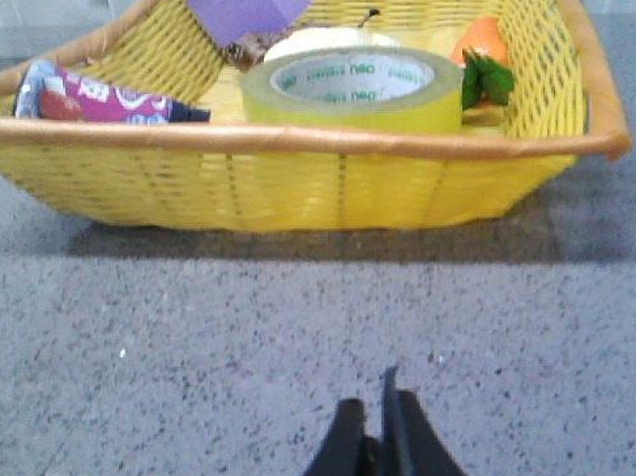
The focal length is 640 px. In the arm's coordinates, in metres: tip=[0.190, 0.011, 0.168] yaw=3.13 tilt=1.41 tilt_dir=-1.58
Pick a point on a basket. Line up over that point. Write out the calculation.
Basket: at (281, 180)
Spot straight below the gripper: below the picture
Error right in the picture ≈ -0.040 m
Error up in the picture ≈ 0.166 m
Picture right, in the arm's axes = (cos(yaw), sin(yaw)) = (cos(3.13), sin(3.13)) = (-1.000, 0.012)
Picture up, in the arm's axes = (-sin(yaw), cos(yaw)) = (-0.012, -1.000)
Move = error right * picture right + error up * picture up = -0.040 * (-1.000, 0.012) + 0.166 * (-0.012, -1.000) = (0.038, -0.166) m
New position = tip + move = (0.190, 0.011) + (0.038, -0.166) = (0.228, -0.155) m
Distance to move = sqrt(0.038^2 + (-0.166)^2) = 0.170 m
Already lined up (within 0.02 m)? 0.170 >= 0.02, so no
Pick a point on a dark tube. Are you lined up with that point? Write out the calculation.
Dark tube: at (97, 102)
Spot straight below the gripper: below the picture
Error right in the picture ≈ -0.122 m
Error up in the picture ≈ 0.203 m
Picture right, in the arm's axes = (cos(yaw), sin(yaw)) = (cos(3.13), sin(3.13)) = (-1.000, 0.012)
Picture up, in the arm's axes = (-sin(yaw), cos(yaw)) = (-0.012, -1.000)
Move = error right * picture right + error up * picture up = -0.122 * (-1.000, 0.012) + 0.203 * (-0.012, -1.000) = (0.120, -0.204) m
New position = tip + move = (0.190, 0.011) + (0.120, -0.204) = (0.310, -0.193) m
Distance to move = sqrt(0.120^2 + (-0.204)^2) = 0.237 m
Lined up (within 0.02 m)? 0.237 >= 0.02, so no
